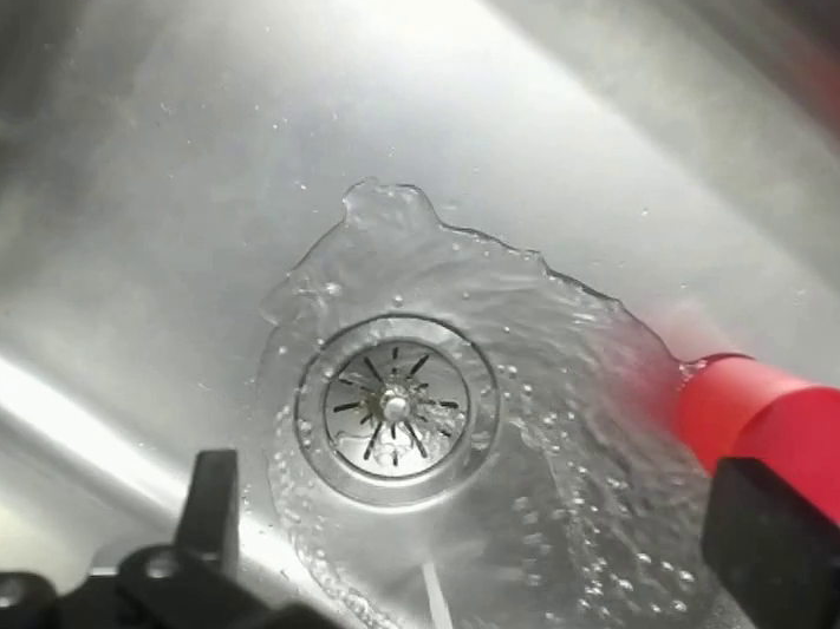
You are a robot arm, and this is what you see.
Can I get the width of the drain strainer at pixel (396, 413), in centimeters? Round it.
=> 11
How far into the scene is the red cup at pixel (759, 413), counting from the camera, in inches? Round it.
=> 16
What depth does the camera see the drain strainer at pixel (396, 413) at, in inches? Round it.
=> 19
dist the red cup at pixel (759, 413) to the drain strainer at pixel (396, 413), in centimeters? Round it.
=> 18
